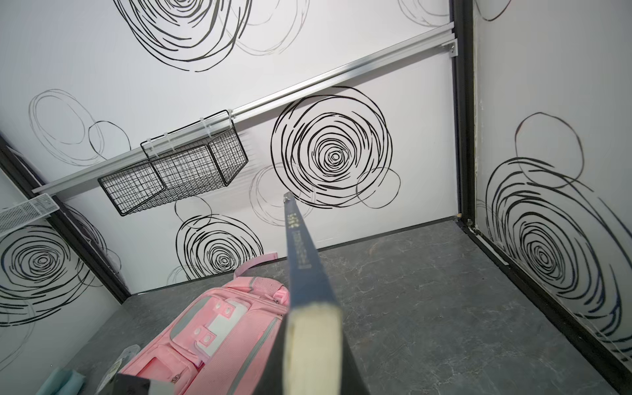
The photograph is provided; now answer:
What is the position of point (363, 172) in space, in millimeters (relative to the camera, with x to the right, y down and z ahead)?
(151, -61, 611)

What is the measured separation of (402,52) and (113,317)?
43.37 inches

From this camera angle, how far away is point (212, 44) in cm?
50.9

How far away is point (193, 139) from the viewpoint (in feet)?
1.857

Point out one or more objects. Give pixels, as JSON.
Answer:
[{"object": "blue book", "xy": [307, 273]}]

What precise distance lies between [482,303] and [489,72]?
0.409m

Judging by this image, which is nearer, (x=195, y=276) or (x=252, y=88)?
(x=252, y=88)

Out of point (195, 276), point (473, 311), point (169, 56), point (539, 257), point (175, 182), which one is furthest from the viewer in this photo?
point (195, 276)

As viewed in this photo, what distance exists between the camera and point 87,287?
2.470ft

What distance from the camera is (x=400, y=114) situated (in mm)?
544

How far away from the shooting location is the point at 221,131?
559 mm

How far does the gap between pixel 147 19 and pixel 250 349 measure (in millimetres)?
682

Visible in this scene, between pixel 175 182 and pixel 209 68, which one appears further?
pixel 175 182

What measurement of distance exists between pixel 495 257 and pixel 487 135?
249 millimetres

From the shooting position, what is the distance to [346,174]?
61.9 centimetres

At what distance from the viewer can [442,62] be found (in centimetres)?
49.2

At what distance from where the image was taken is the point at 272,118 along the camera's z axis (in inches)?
22.57

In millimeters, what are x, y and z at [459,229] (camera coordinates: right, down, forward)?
(379, 80, 556)
